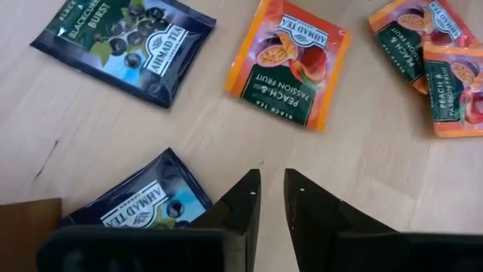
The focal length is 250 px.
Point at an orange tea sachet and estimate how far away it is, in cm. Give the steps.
Position in the image: (287, 64)
Edge pixels: (244, 41), (336, 82)
Apparent size = √((336 - 244)² + (82 - 41)²) = 101 px
Physical size ≈ 6.4 cm
Distance = focal length · physical size / apparent size = 250 · 6.4 / 101 = 15.8 cm
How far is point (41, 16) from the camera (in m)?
0.13
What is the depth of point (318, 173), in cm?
14.8
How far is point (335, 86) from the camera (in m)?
0.16
